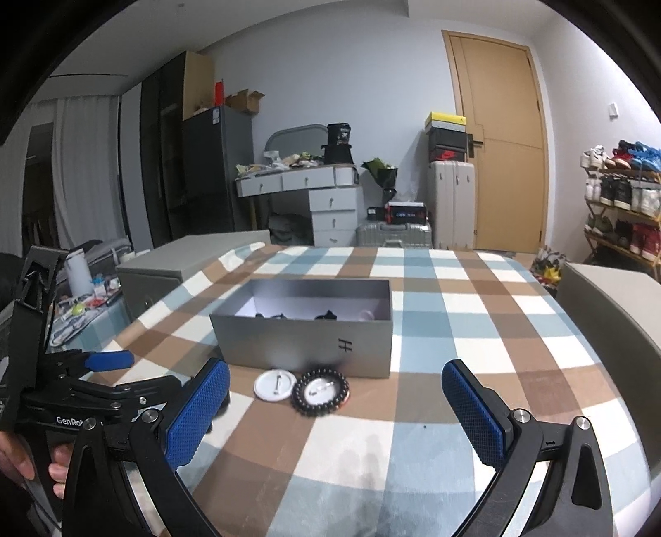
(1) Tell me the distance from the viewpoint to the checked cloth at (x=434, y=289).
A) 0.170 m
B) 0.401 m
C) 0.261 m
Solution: B)
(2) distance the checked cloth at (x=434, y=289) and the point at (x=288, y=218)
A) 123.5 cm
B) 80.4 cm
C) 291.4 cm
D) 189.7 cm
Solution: D)
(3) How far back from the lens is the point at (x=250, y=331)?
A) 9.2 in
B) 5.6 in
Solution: A)
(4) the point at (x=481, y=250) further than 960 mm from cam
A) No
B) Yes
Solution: B)
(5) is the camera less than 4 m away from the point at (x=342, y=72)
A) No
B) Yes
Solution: B)
